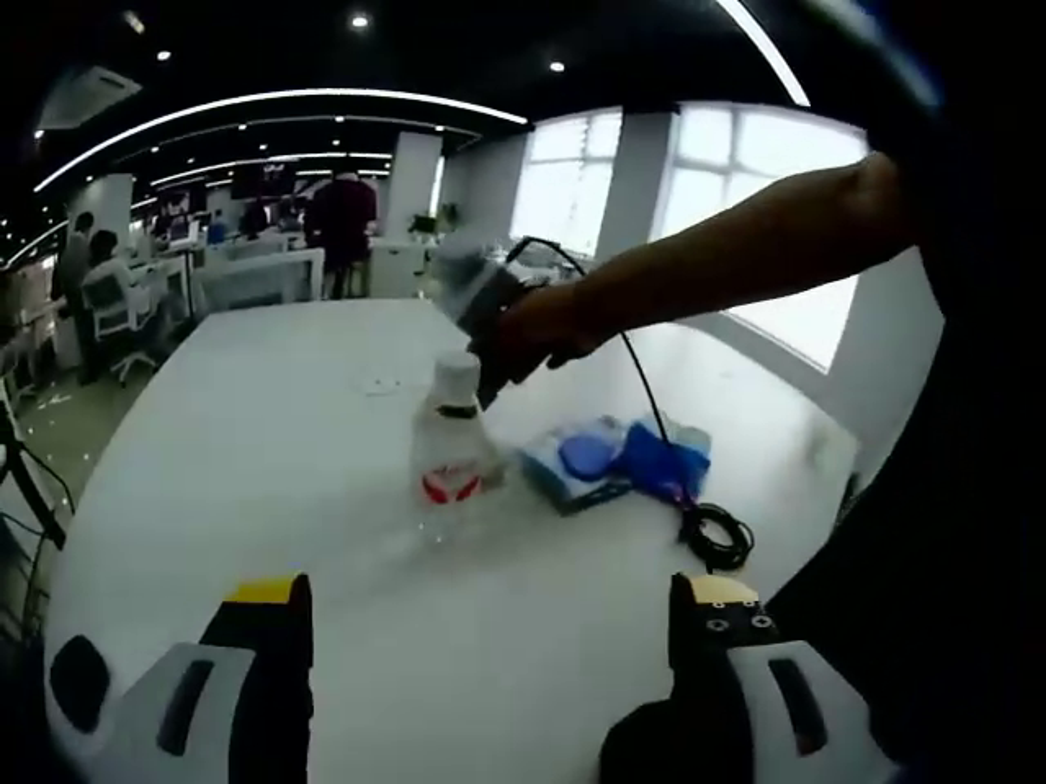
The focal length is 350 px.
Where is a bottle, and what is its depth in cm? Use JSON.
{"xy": [451, 456], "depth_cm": 25.3}
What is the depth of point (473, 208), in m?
4.809
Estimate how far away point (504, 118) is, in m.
3.441
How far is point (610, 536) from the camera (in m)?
0.337
